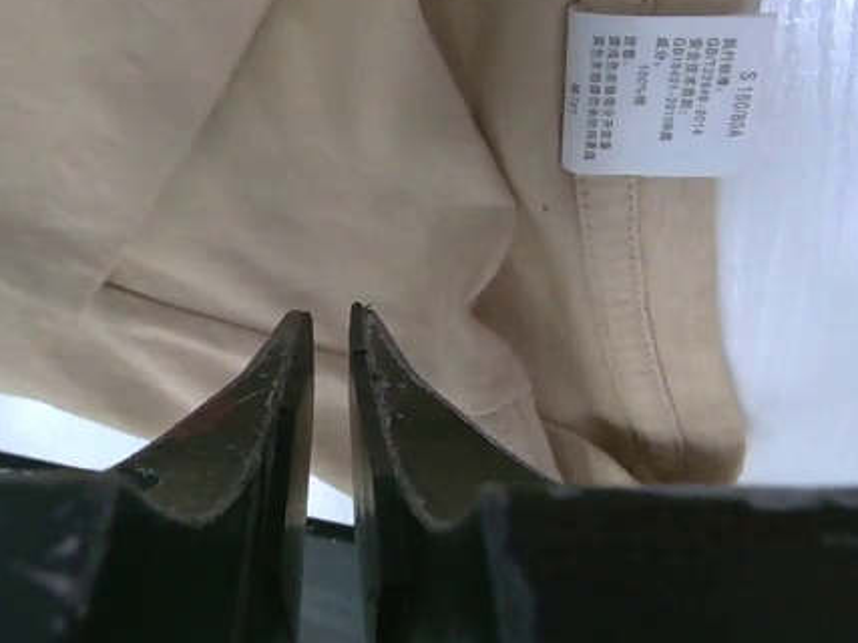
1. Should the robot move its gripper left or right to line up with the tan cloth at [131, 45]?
left
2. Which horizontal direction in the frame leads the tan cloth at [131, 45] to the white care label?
right
